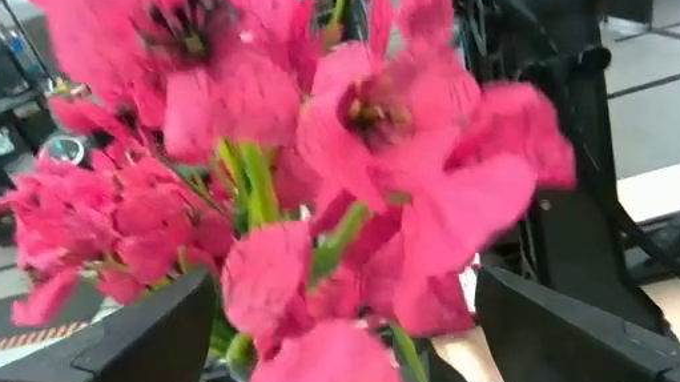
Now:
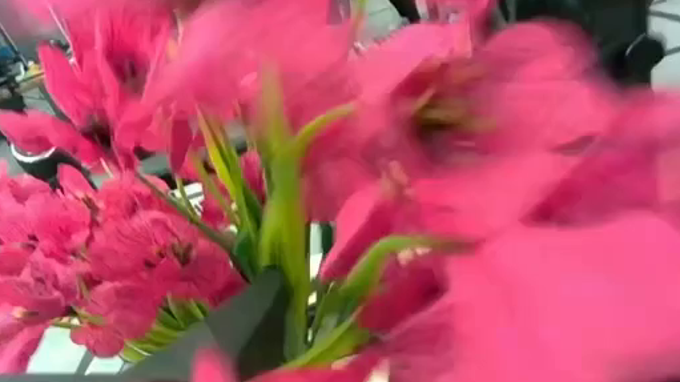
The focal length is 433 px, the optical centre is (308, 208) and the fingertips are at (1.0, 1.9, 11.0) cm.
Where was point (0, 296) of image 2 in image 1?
[46, 241]
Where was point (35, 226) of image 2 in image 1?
[72, 194]
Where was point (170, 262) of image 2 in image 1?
[184, 223]
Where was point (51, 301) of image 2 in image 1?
[88, 242]
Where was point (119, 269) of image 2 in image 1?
[142, 226]
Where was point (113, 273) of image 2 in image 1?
[137, 229]
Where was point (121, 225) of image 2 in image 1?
[145, 192]
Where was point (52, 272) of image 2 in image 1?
[89, 219]
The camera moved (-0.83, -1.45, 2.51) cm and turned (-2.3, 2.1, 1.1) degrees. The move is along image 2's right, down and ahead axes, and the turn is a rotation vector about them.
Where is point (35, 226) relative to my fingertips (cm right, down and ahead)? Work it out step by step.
Match in image 1: (72, 194)
Lens distortion: small
Corrected for the turn = (72, 194) rotated by (2.3, -2.1, -1.1) degrees = (50, 181)
Disparity in y = 181 - 226 = -45 px
Pixels from centre = 181 - 208 = -27 px
Depth = (focal length · move down - pixels from centre · move ahead) / disparity = (433 · (-1.45) - (-27) · 2.51) / (-45) = (-627.85 - (-67.77)) / (-45) = -560.08 / (-45) = 12.4 cm
Right of the camera = (x - centre x) · depth / focal length = (35 - 308) · 12.4 / 433 = -7.8 cm
Down from the camera = (y - centre y) · depth / focal length = (226 - 208) · 12.4 / 433 = 0.5 cm
Offset = (right, down, depth) - fingertips = (-7.8, 0.5, 12.4) - (1.0, 1.9, 11.0) = (-8.8, -1.4, 1.4) cm
Would closing now pinch that exact spot? no
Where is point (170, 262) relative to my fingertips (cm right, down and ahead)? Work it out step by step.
Match in image 1: (184, 223)
Lens distortion: small
Corrected for the turn = (184, 223) rotated by (2.3, -2.1, -1.1) degrees = (167, 208)
Disparity in y = 208 - 262 = -54 px
Pixels from centre = 208 - 208 = 0 px
Depth = (focal length · move down - pixels from centre · move ahead) / disparity = (433 · (-1.45) - 0 · 2.51) / (-54) = (-627.85 - 0) / (-54) = -627.85 / (-54) = 11.6 cm
Right of the camera = (x - centre x) · depth / focal length = (170 - 308) · 11.6 / 433 = -3.7 cm
Down from the camera = (y - centre y) · depth / focal length = (262 - 208) · 11.6 / 433 = 1.4 cm
Offset = (right, down, depth) - fingertips = (-3.7, 1.4, 11.6) - (1.0, 1.9, 11.0) = (-4.7, -0.5, 0.6) cm
Would closing now pinch that exact spot? maybe
